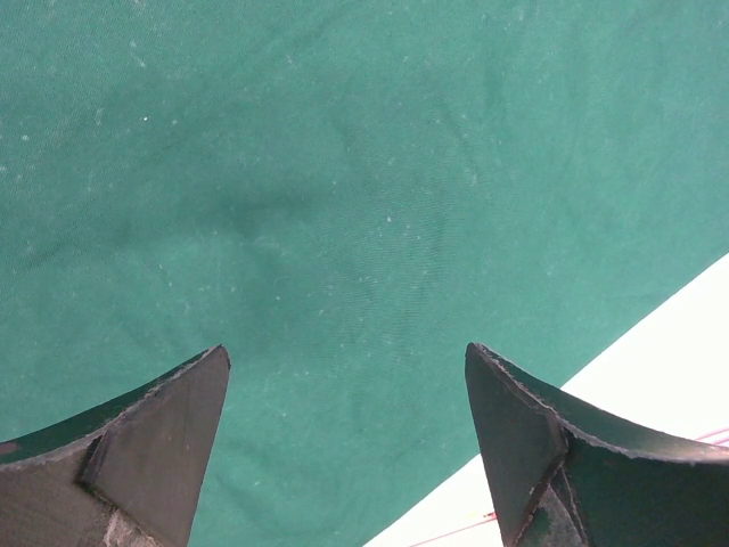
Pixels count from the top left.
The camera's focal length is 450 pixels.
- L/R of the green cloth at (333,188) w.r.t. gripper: left
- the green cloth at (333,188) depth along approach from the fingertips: 10.5 cm
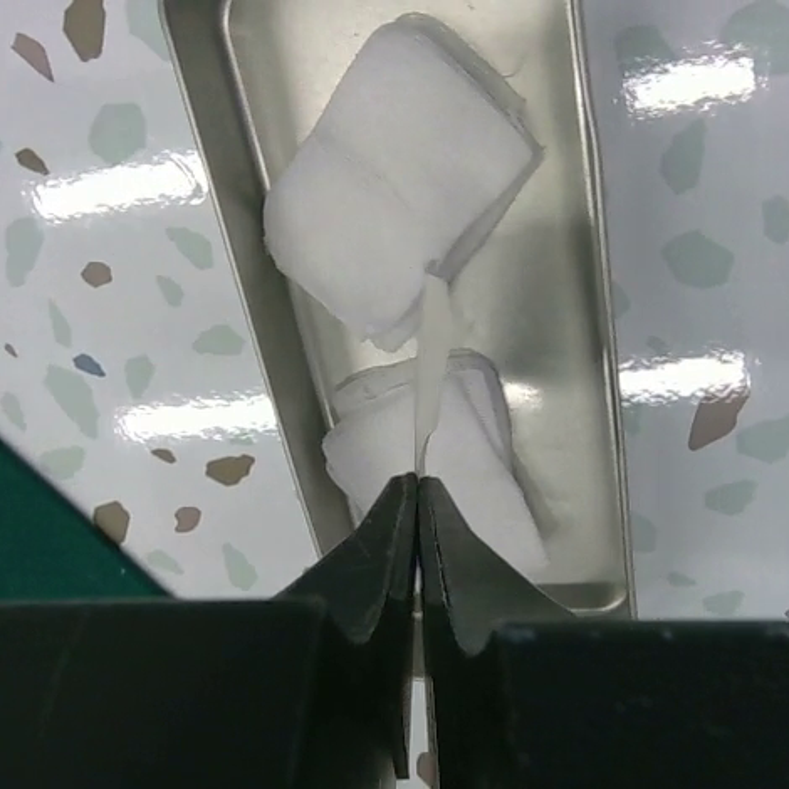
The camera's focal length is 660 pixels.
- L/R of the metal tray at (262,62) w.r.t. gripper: left
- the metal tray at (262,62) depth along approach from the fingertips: 9.5 cm
